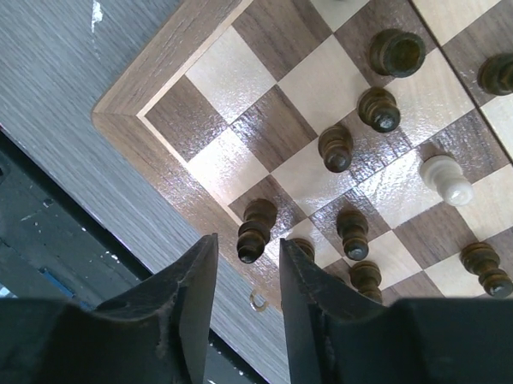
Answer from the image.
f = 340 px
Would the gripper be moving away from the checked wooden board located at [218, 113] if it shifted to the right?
Yes.
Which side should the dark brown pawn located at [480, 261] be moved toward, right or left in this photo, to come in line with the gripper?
left
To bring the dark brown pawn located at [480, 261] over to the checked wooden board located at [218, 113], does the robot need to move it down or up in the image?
up
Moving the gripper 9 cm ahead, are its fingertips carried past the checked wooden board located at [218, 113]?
Yes.
